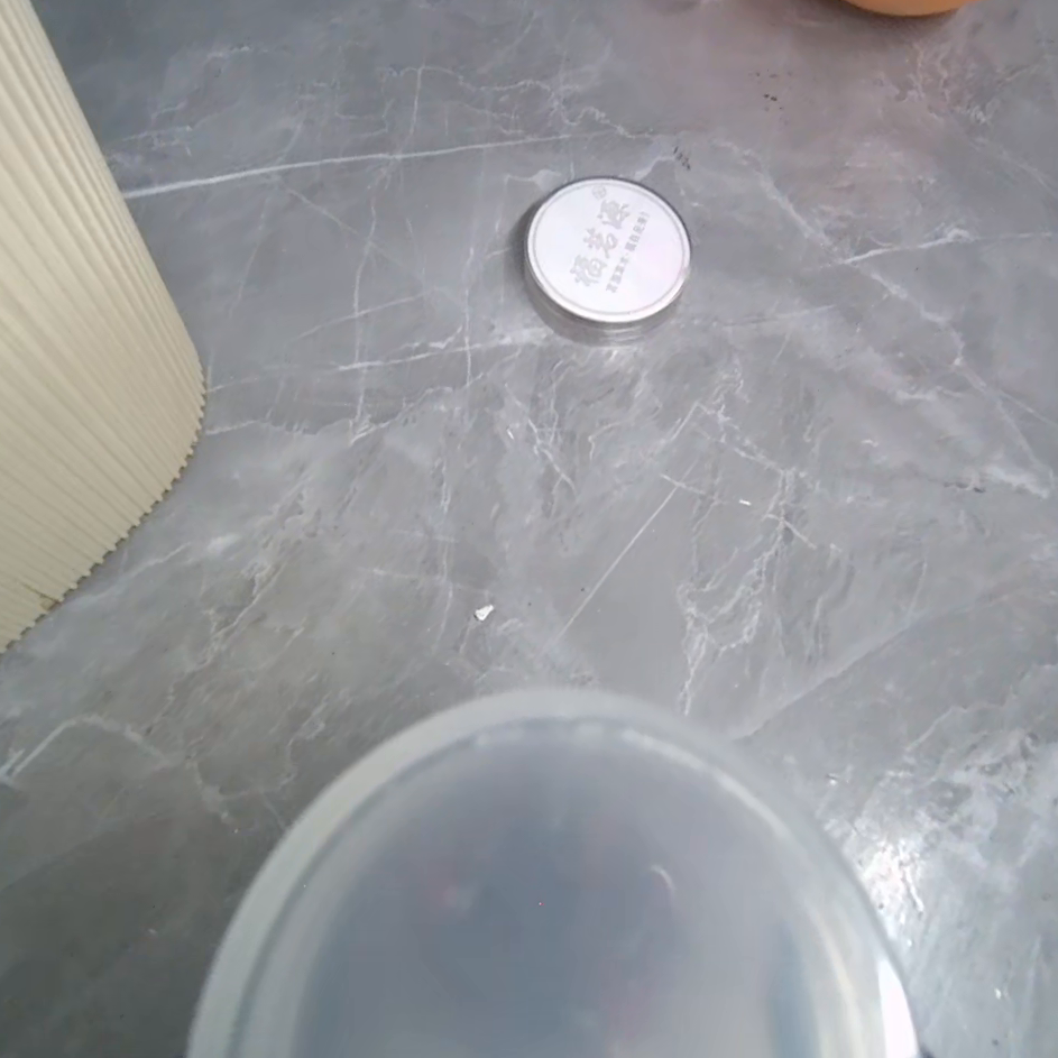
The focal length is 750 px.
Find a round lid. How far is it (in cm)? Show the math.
Location: (604, 233)
Endpoints: (526, 252), (689, 252)
Size in the image = 689 − 526 = 163 px
Actual size ≈ 6.4 cm
Distance from the camera = focal length × actual size / size in the image = 750 × 6.4 / 163 = 29.4 cm
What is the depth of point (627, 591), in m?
0.256
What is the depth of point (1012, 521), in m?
0.275
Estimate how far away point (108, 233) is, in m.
0.198
